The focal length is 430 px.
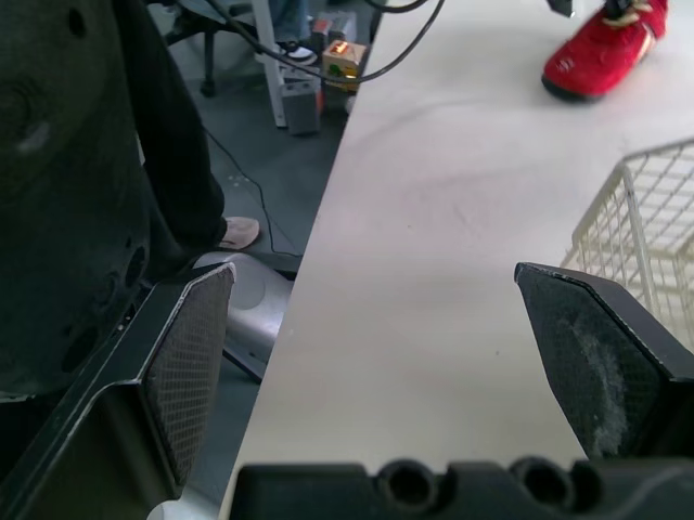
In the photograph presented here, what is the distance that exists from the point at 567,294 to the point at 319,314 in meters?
0.237

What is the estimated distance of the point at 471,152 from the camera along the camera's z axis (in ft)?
1.277

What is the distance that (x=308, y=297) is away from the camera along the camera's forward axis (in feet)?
1.038

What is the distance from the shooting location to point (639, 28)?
15.92 inches

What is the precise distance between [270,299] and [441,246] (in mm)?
230

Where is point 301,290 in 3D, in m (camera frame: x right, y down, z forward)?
(-0.031, 0.025, 0.320)

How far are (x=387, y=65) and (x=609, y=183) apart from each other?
30.0cm

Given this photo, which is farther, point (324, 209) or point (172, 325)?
point (324, 209)

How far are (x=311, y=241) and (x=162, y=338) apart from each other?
10.98 inches

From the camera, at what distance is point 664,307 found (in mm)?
291

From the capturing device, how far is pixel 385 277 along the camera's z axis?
32.0 cm

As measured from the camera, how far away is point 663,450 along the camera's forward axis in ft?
0.201

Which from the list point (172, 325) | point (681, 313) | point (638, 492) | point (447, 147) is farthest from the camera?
point (447, 147)

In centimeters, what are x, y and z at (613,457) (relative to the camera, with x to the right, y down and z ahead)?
(4.4, 3.3, 6.8)

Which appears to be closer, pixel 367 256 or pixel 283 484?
pixel 283 484

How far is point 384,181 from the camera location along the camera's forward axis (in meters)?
0.376

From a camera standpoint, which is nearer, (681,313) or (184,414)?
(184,414)

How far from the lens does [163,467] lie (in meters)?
0.068

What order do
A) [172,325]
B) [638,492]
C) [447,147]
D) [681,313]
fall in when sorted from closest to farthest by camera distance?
[638,492] → [172,325] → [681,313] → [447,147]

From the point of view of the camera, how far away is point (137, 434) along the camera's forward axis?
0.208 feet

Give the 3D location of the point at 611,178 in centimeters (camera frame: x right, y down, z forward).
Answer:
(15.1, -4.5, 23.6)

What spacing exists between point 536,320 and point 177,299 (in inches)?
3.00

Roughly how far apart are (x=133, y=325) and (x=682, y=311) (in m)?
0.349
